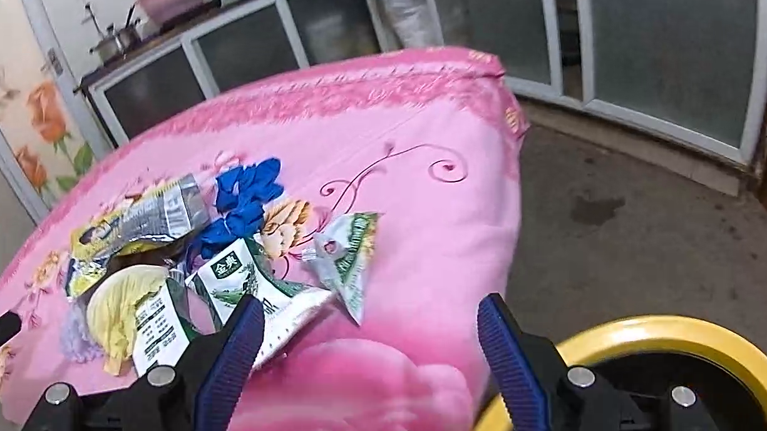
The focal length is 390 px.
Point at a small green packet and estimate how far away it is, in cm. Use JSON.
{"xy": [350, 256], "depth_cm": 26.9}
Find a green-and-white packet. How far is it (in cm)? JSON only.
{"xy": [240, 281], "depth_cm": 29.3}
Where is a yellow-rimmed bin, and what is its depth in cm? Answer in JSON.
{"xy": [623, 337], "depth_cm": 23.0}
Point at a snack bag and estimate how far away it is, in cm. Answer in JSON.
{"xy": [140, 224], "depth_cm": 36.2}
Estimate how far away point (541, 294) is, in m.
0.822
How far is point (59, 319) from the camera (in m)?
0.334
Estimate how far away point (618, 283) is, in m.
0.766
